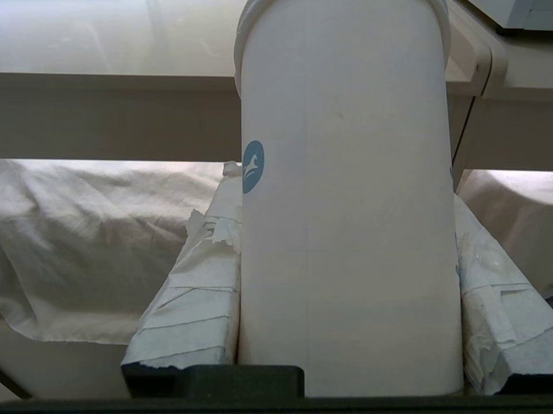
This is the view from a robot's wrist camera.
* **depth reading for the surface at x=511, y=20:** 0.410m
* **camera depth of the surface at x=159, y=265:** 0.705m
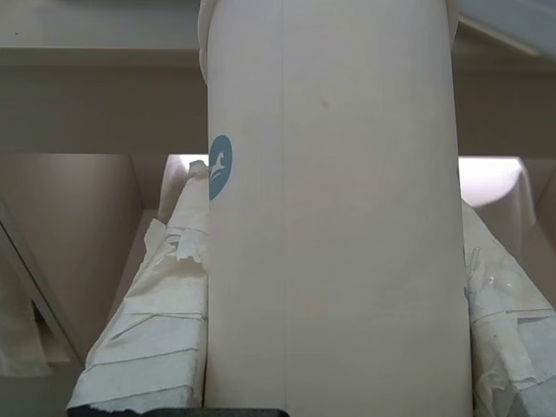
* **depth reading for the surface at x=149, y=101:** 0.379m
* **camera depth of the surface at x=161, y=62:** 0.352m
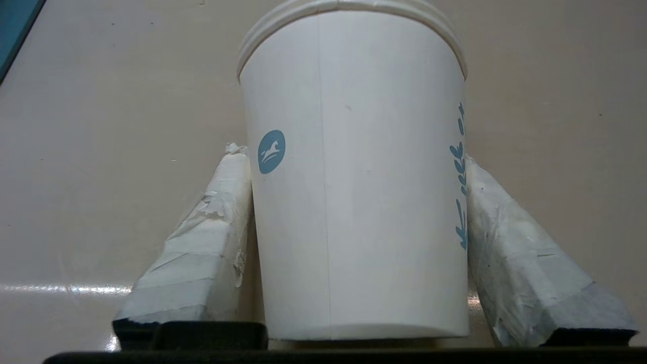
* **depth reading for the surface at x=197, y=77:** 0.162m
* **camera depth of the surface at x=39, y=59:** 0.168m
